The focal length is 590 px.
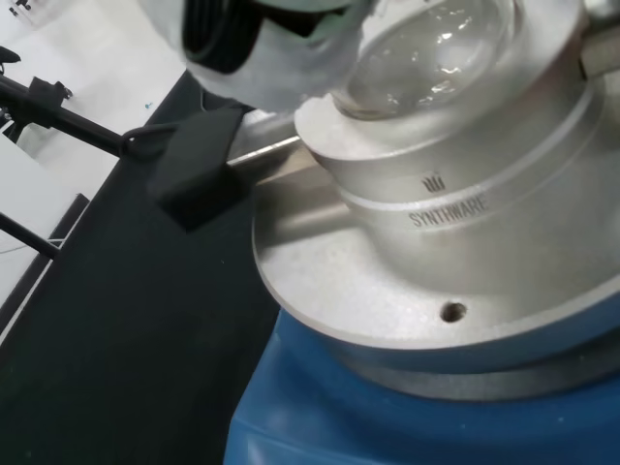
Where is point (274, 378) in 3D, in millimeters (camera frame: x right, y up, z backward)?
(-12, -47, -190)

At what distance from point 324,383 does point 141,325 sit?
0.21m

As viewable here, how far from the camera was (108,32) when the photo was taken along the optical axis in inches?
167.12

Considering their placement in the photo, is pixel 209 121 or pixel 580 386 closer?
pixel 580 386

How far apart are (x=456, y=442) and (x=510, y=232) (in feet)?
0.17

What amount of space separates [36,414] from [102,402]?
5.7 centimetres

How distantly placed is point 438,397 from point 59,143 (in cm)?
345.5

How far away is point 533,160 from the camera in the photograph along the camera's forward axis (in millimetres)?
135

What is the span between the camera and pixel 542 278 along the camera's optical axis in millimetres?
126

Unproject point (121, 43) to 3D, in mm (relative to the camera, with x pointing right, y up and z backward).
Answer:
(-1257, 1255, -3926)

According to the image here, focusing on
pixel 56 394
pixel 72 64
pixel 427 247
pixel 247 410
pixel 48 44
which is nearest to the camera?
pixel 427 247

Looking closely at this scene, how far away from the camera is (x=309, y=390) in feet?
0.58

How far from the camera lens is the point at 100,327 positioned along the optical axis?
0.38 m

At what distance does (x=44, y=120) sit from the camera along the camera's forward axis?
0.54m

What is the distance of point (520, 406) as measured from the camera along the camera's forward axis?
0.14m

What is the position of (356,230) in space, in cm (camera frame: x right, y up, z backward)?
(1.2, 0.1, -16.5)

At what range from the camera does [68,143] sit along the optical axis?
318.4 centimetres

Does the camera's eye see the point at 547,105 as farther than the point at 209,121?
No

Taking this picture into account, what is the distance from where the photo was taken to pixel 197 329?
32.9 centimetres

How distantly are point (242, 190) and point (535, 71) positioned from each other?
9.5 centimetres

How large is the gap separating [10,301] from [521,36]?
253.5 cm

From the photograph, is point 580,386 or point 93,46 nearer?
point 580,386

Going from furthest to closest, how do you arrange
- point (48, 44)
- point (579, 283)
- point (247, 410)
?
point (48, 44) > point (247, 410) > point (579, 283)
